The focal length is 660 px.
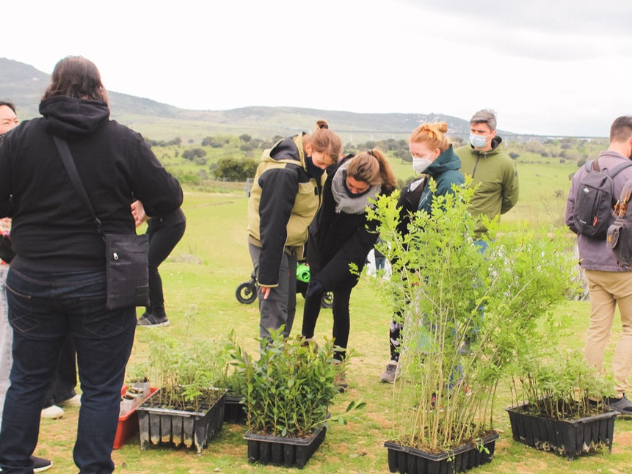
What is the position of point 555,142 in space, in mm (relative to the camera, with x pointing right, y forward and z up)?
(24008, 64879, 9472)

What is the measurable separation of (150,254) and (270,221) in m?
1.40

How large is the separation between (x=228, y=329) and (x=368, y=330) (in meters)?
1.78

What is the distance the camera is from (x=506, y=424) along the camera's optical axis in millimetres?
4921

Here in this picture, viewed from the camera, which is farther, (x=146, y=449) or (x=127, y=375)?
(x=127, y=375)

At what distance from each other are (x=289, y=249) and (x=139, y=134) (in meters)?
2.14

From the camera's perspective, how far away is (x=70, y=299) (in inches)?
124

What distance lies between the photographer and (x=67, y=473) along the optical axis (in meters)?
3.90

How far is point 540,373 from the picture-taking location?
425 centimetres

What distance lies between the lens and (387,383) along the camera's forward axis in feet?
19.7

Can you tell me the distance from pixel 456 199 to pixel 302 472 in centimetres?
188

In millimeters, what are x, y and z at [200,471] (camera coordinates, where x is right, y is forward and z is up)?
(-680, 3964, -1383)

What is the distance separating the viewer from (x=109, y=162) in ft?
10.4

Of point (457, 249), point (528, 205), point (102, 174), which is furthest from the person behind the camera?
point (528, 205)

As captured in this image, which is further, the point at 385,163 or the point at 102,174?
the point at 385,163

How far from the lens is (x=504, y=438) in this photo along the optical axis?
4.63 m

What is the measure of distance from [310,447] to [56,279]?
1.87 meters

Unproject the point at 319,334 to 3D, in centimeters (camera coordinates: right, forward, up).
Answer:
(5, 803, -118)

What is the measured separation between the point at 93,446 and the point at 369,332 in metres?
5.36

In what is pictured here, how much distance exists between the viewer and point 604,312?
5129mm

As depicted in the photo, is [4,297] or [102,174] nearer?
[102,174]

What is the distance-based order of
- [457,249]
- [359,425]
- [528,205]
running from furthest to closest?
[528,205] → [359,425] → [457,249]

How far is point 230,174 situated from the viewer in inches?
2055
